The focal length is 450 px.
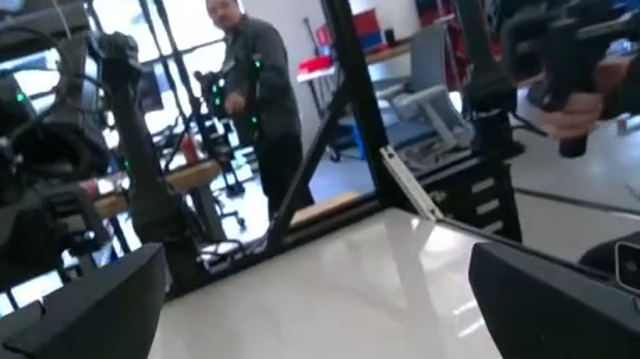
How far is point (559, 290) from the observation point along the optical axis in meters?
0.082

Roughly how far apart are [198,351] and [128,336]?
482 millimetres

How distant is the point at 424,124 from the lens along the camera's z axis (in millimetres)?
3699

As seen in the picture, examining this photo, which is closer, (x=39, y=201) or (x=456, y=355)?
(x=39, y=201)

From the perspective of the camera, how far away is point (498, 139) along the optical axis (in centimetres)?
94.3

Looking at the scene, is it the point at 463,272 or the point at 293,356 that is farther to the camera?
the point at 463,272

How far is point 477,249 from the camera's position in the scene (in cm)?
11.0

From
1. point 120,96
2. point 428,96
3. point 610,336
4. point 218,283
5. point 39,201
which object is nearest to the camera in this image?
point 610,336

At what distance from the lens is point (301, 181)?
76.1cm

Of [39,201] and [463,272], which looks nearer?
[39,201]

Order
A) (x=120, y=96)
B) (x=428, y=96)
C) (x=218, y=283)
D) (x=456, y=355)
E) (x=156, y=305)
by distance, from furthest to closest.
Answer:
1. (x=428, y=96)
2. (x=218, y=283)
3. (x=120, y=96)
4. (x=456, y=355)
5. (x=156, y=305)

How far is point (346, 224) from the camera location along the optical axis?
809 mm

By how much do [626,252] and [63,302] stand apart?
476mm

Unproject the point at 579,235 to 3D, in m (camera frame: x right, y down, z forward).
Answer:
(1.136, 0.250, 2.088)

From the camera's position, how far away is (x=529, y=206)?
255.0 cm

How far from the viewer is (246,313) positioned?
0.586 meters

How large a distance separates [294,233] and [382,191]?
17.8 centimetres

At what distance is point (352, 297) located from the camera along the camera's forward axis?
564 mm

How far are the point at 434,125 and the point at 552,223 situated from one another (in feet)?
4.820

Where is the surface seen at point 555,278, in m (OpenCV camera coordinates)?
(0.043, 0.019, 0.087)

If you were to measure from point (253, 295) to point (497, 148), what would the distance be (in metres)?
0.594

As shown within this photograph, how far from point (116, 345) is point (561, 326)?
79 millimetres

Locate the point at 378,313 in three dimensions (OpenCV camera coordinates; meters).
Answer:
(0.064, 0.152, 0.515)
